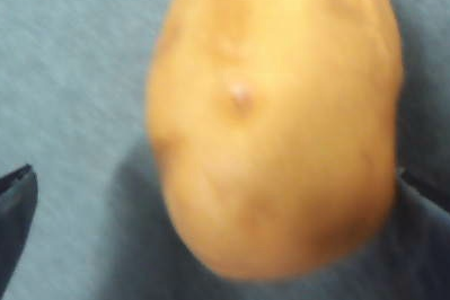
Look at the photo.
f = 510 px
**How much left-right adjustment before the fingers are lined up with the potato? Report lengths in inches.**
Right: 0.4 in

